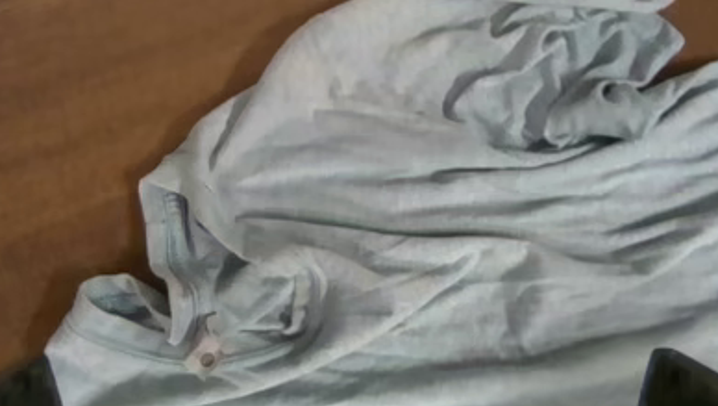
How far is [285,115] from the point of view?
1.071ft

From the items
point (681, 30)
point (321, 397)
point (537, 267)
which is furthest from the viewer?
point (681, 30)

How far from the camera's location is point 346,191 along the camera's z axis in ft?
1.08

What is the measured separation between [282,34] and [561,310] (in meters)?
0.22

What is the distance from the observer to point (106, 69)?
0.33 m

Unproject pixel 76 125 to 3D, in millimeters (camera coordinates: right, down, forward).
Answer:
(-154, -43, 324)

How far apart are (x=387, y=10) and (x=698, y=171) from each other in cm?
20.7

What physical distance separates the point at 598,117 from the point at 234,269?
8.77 inches

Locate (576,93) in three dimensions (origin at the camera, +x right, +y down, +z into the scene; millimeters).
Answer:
(128, -65, 351)

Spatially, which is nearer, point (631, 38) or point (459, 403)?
point (459, 403)

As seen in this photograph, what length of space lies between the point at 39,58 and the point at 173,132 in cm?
8.6

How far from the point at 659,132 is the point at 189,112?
0.896 feet

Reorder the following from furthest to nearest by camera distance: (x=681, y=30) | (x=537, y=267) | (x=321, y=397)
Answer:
(x=681, y=30), (x=537, y=267), (x=321, y=397)

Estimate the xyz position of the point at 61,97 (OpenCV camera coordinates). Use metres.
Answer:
(-0.163, -0.058, 0.325)

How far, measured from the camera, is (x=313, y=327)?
315 millimetres

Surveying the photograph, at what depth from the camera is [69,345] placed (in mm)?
295

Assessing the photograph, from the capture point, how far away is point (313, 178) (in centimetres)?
32.8

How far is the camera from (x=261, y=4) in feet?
1.14

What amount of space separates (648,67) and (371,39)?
0.17 metres

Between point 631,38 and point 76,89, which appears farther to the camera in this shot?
point 631,38

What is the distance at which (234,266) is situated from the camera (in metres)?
0.31

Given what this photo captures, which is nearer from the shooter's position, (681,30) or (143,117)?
(143,117)

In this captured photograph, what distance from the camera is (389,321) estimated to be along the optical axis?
0.32 meters
